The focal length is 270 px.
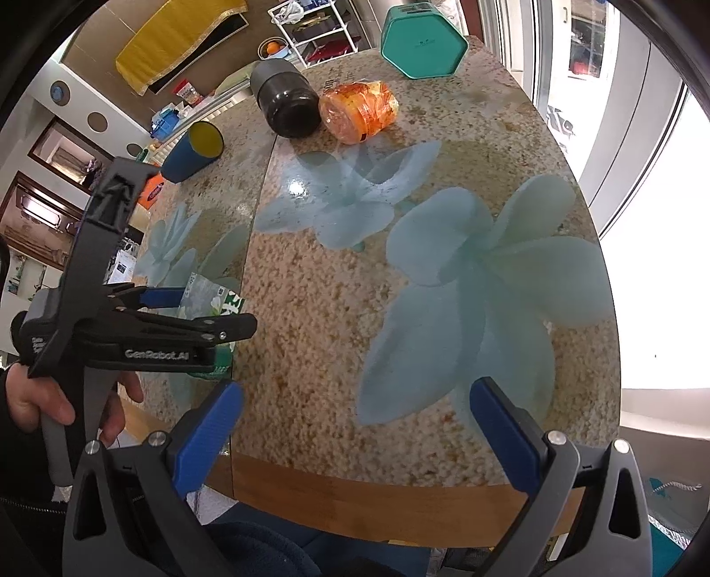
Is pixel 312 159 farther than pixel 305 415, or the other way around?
pixel 312 159

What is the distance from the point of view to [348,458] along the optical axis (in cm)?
17.7

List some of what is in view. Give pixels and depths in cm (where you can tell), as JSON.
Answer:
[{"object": "teal box", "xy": [422, 45]}, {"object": "cup", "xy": [188, 157], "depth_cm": 32.2}]

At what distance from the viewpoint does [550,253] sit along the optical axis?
0.540 ft

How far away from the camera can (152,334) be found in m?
0.113

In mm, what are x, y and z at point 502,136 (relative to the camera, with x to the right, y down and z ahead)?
(140, -160, 202)

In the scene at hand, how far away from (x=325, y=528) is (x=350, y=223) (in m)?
0.263

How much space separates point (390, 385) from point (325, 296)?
8.7 centimetres

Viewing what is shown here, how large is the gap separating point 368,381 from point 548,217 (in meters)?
0.191

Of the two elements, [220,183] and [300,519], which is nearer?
[300,519]

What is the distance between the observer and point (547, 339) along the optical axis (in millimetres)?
152

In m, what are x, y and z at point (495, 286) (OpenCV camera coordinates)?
(0.097, -0.011, 0.175)

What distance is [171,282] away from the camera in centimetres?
31.1

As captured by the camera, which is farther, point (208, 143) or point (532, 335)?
point (208, 143)

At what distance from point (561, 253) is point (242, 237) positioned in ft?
0.997

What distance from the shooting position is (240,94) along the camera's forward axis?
4.653 feet

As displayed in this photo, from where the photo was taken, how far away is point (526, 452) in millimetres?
62

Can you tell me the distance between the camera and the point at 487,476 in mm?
141
